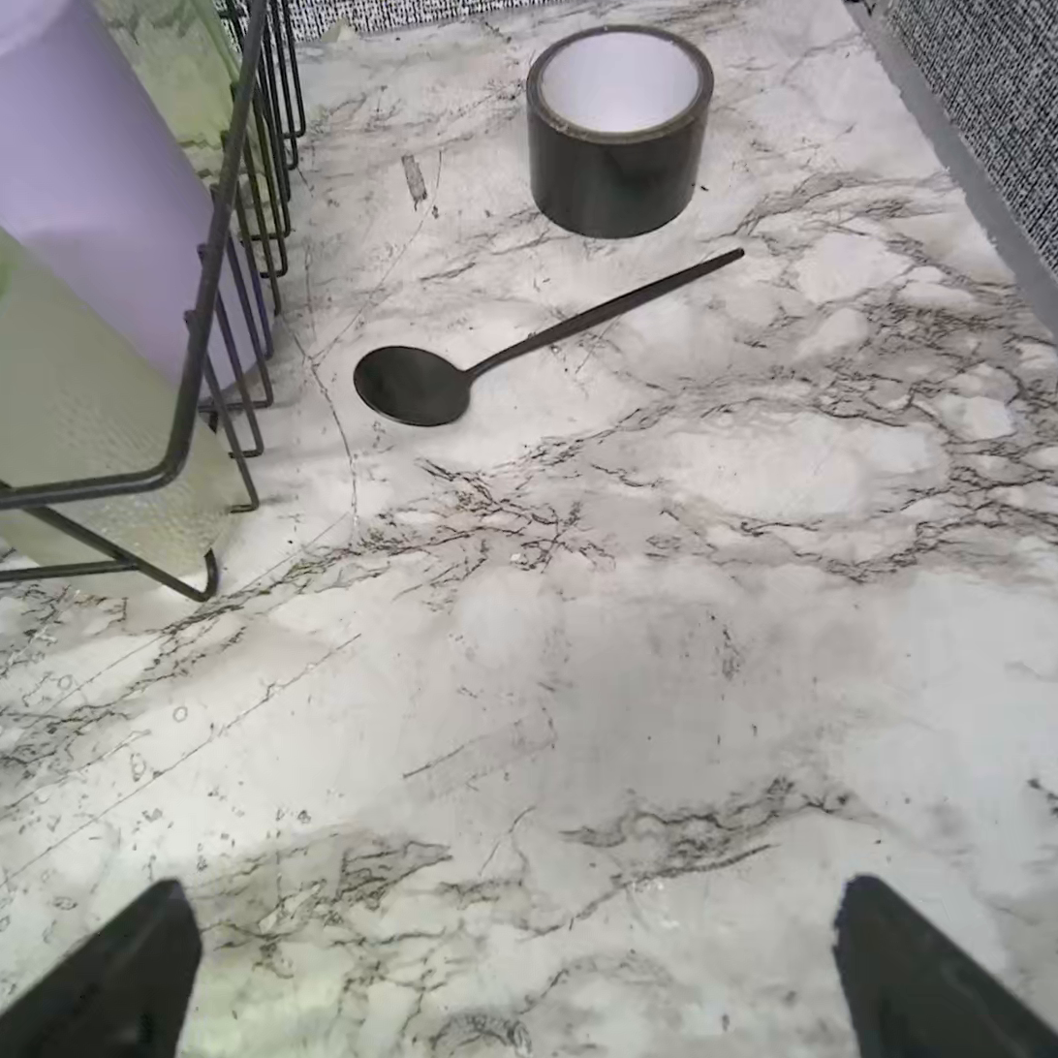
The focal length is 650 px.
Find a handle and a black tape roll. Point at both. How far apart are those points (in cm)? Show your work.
Handle: at (658, 288), depth ≈ 32.5 cm
Black tape roll: at (612, 178), depth ≈ 32.0 cm
Difference in the image plane ≈ 5.3 cm
Depth difference = 32.5 - 32.0 = 0.5 cm
Total distance = √(difference in the image plane² + depth difference²) = √(5.3² + 0.5²) = 5.3 cm
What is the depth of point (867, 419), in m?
0.290
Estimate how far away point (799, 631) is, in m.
0.252
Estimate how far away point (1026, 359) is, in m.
0.296
